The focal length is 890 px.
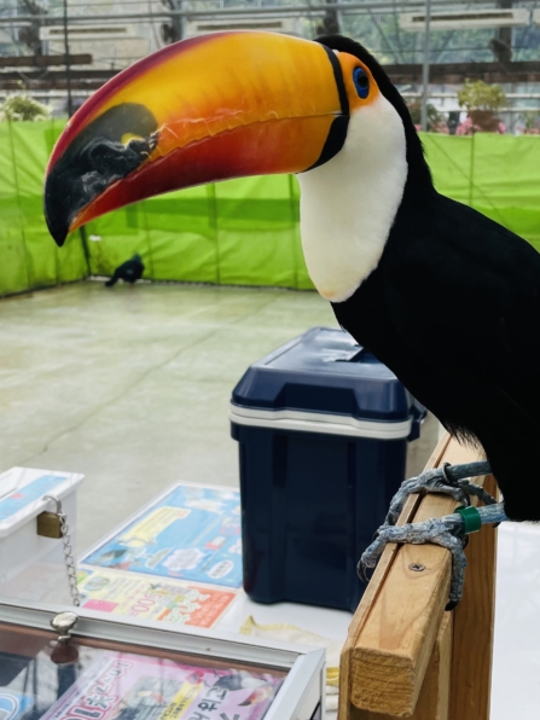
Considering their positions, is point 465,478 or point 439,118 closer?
point 465,478

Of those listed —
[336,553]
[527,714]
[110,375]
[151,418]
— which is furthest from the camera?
[110,375]

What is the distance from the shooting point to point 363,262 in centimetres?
105

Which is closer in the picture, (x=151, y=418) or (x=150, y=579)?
(x=150, y=579)

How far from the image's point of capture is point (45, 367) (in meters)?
5.23

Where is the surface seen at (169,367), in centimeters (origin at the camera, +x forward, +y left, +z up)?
(523, 58, -4)

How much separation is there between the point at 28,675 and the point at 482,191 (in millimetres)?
6278

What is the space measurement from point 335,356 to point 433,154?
17.3 ft

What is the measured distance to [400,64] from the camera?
899 cm

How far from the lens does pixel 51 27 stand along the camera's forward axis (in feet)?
33.6

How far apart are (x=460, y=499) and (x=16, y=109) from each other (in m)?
8.11

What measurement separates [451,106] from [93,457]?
8.25 m

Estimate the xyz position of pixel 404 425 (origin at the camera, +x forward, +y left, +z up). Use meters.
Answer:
(2.04, -0.31, -0.15)

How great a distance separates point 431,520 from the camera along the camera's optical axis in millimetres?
992

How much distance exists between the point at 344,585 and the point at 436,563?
1427mm

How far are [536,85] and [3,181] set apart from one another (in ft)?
18.7

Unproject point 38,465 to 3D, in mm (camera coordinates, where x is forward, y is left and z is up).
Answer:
(3728, 939, -420)

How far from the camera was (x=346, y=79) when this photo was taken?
3.16 feet

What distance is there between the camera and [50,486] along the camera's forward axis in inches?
74.1

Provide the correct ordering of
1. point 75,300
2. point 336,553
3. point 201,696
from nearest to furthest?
1. point 201,696
2. point 336,553
3. point 75,300

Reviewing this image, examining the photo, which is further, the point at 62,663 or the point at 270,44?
the point at 62,663

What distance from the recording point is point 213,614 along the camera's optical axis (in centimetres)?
227

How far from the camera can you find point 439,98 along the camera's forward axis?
28.2 feet
